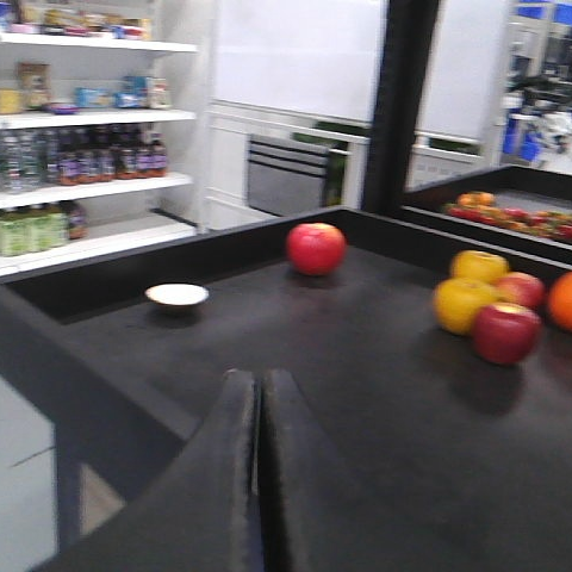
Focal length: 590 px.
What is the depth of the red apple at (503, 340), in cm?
73.8
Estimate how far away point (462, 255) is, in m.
0.978
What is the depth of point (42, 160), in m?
2.858
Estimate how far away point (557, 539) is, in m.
0.487
